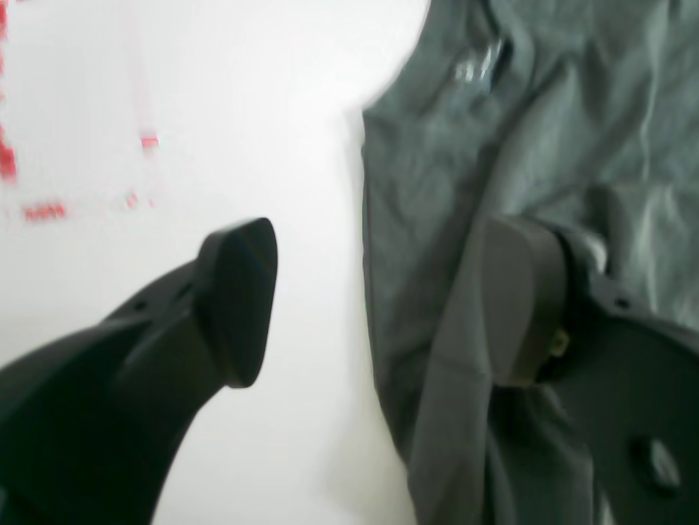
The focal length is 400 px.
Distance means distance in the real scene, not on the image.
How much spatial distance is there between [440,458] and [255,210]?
175 millimetres

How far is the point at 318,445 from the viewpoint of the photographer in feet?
0.745

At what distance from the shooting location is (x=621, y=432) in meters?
0.067

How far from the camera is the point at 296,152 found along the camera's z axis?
0.257 m

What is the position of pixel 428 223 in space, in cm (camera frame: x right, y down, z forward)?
(5.1, -2.5, 24.8)

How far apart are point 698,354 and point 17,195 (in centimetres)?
32.3

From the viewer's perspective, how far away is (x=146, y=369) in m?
0.072

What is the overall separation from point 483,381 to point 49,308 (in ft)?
0.806

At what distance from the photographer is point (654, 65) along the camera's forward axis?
267mm

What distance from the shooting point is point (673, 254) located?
24.6cm

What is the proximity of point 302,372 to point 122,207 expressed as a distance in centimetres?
14.6

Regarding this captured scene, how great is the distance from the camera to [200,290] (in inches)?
3.29

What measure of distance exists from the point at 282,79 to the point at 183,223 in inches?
4.40

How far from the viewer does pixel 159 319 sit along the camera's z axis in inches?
3.05

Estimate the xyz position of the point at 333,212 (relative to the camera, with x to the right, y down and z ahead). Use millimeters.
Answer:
(-9, -31, 251)

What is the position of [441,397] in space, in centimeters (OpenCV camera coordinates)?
(4.7, 6.9, 19.7)

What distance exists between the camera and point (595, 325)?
71 mm

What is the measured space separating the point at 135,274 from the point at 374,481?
184mm
